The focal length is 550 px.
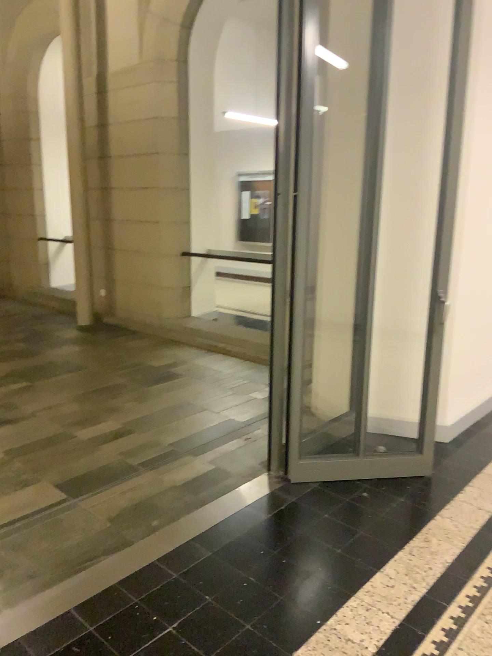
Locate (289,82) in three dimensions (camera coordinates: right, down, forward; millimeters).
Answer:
(211, -1128, 2576)

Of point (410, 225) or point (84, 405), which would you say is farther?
point (84, 405)

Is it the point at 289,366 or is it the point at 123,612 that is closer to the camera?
the point at 123,612

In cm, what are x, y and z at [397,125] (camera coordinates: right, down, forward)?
(92, -118, 329)

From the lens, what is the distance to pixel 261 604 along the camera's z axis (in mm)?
2102

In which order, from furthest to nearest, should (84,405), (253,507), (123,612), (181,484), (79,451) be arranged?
(84,405) > (79,451) > (181,484) > (253,507) > (123,612)

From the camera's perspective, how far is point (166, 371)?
4.92 meters

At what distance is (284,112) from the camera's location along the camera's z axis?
8.57 feet

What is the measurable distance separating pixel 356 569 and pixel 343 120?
2.61m

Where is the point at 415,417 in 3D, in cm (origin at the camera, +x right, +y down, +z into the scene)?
(113, 64, 361)

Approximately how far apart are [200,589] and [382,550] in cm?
83

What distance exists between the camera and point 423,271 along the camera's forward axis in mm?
3432

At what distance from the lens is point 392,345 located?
141 inches

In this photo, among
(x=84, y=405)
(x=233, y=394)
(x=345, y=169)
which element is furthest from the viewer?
(x=233, y=394)

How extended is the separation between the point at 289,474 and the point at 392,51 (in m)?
2.53

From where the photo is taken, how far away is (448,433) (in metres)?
3.59

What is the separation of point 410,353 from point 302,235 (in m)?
1.32

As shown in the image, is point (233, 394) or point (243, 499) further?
point (233, 394)

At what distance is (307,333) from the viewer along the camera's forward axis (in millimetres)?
2844

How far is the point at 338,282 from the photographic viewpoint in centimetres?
369

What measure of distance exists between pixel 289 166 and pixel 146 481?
183cm

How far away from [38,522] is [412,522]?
5.88 ft

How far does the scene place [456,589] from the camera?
2174mm
